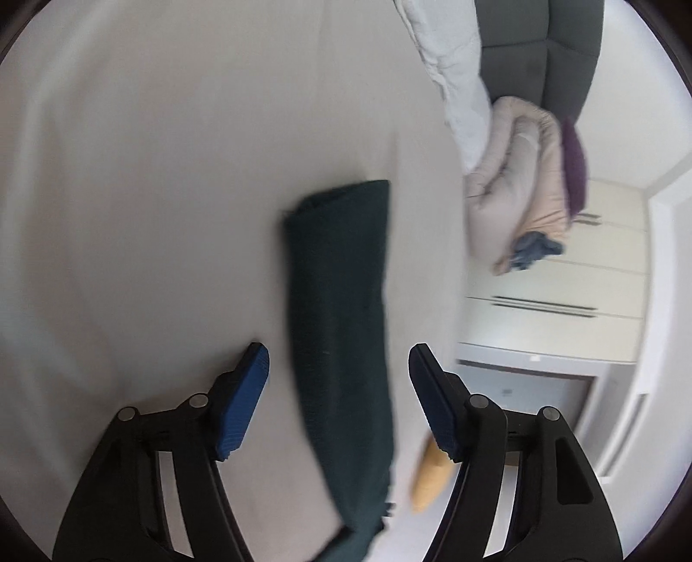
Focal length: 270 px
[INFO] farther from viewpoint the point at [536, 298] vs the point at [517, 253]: The point at [536, 298]
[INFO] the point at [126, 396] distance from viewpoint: 0.075m
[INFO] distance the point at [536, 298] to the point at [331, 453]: 2.230m
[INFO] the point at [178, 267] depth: 0.095m
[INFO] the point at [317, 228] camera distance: 0.157m
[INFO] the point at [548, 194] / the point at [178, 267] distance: 1.101m
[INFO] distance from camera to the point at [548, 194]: 0.732m
